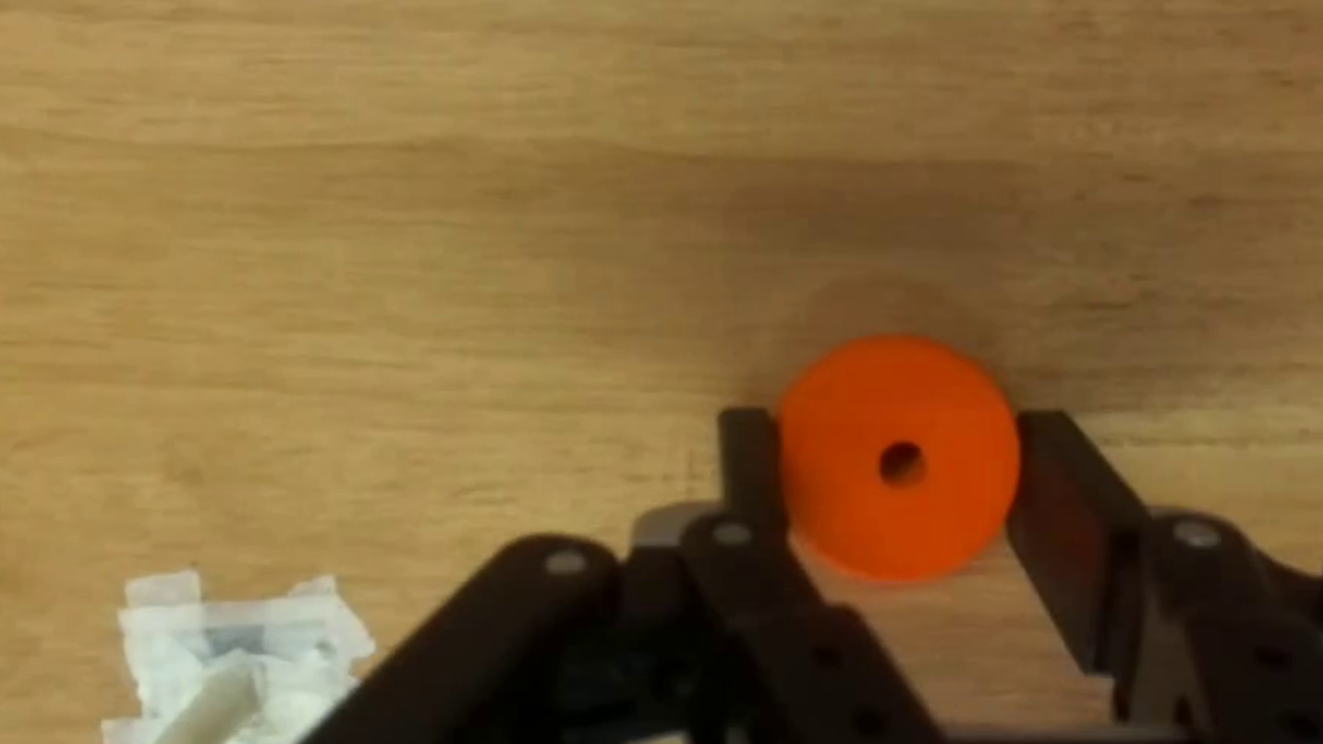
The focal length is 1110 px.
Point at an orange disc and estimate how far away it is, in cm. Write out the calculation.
Location: (899, 424)
Edges: (894, 337), (906, 581)
Span in the image = sqrt((906 - 894)^2 + (581 - 337)^2) = 244 px
Real span ≈ 3.5 cm
Depth = focal length * real span / span in the image = 1110 * 3.5 / 244 = 15.9 cm
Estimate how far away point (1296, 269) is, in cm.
16.7
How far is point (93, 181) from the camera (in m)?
0.174
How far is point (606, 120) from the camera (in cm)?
16.9
